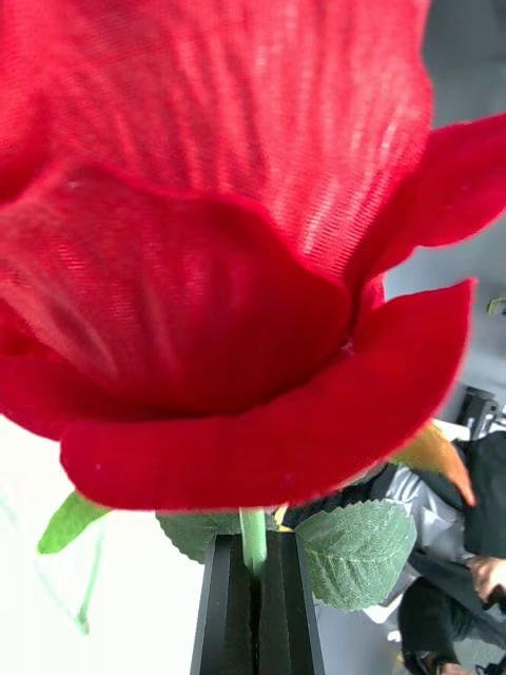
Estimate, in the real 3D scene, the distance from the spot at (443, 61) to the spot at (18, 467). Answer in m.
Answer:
2.33 m
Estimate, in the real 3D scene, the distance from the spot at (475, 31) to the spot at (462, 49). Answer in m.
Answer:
0.13 m
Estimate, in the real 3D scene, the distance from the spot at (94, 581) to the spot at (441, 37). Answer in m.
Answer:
2.33 m
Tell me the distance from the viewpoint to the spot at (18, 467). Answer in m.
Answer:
0.25 m
